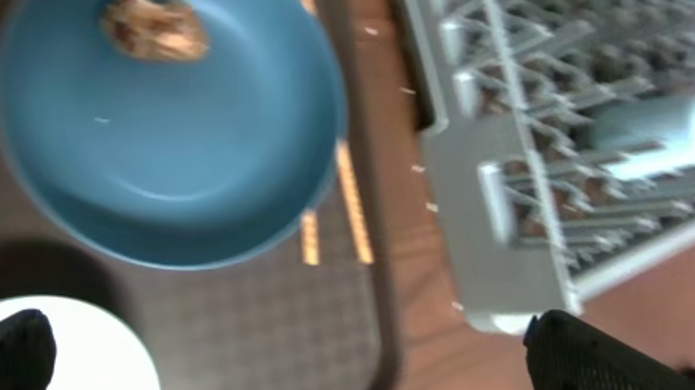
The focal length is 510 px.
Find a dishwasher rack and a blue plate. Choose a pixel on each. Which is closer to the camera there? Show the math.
Dishwasher rack: pixel (585, 3), depth ≈ 51.7 cm
Blue plate: pixel (172, 153), depth ≈ 32.6 cm
Depths: 32.6 < 51.7
Closer to the camera: blue plate
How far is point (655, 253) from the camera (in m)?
0.479
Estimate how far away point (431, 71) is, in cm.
38.9
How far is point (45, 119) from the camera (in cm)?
28.5
